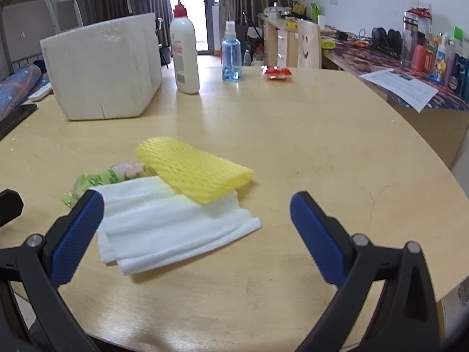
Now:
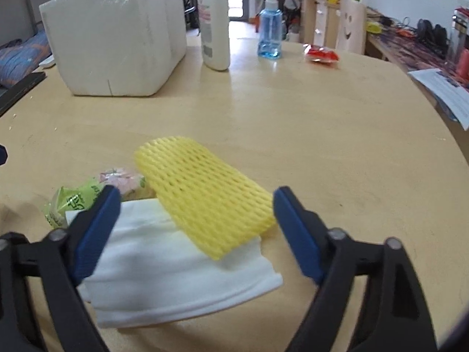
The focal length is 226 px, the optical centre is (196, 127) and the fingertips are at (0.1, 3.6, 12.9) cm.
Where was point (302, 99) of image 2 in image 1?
[261, 108]
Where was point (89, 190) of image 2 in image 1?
[105, 173]
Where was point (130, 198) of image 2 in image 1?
[137, 177]
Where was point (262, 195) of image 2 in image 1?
[233, 165]
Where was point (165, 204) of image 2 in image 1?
[164, 176]
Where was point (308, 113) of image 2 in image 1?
[266, 117]
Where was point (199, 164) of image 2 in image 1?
[185, 151]
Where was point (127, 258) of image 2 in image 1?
[139, 214]
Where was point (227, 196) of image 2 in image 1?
[208, 165]
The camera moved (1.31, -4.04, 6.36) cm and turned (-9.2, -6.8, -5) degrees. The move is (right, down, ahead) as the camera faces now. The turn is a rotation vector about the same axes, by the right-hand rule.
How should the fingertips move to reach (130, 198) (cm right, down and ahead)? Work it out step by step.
Match in image 1: (137, 177)
Lens distortion: small
With the camera's turn undone = (137, 177) rotated by (9.2, 6.8, 5) degrees = (163, 135)
Parallax in y = 135 - 198 = -63 px
Pixels from centre = 135 - 127 = 8 px
Depth = (focal length * move down - pixels from centre * move ahead) / parallax = (226 * (-4.04) - 8 * 6.36) / (-63) = (-913.04 - 50.88) / (-63) = -963.92 / (-63) = 15.3 cm
Right of the camera ≈ -4.8 cm
Down from the camera ≈ 5.1 cm
Offset = (right, down, depth) - fingertips = (-4.8, 5.1, 15.3) - (0.1, 3.6, 12.9) = (-4.9, 1.5, 2.4) cm
Is that point where the fingertips would close? no
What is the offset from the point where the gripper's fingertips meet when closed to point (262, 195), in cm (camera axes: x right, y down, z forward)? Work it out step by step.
Match in image 1: (233, 165)
Lens distortion: small
With the camera's turn undone = (233, 165) rotated by (9.2, 6.8, 5) degrees = (259, 133)
Parallax in y = 133 - 195 = -62 px
Pixels from centre = 133 - 127 = 6 px
Depth = (focal length * move down - pixels from centre * move ahead) / parallax = (226 * (-4.04) - 6 * 6.36) / (-62) = (-913.04 - 38.16) / (-62) = -951.2 / (-62) = 15.3 cm
Right of the camera ≈ 4.8 cm
Down from the camera ≈ 4.9 cm
Offset = (right, down, depth) - fingertips = (4.8, 4.9, 15.3) - (0.1, 3.6, 12.9) = (4.7, 1.3, 2.4) cm
Is that point where the fingertips would close? no
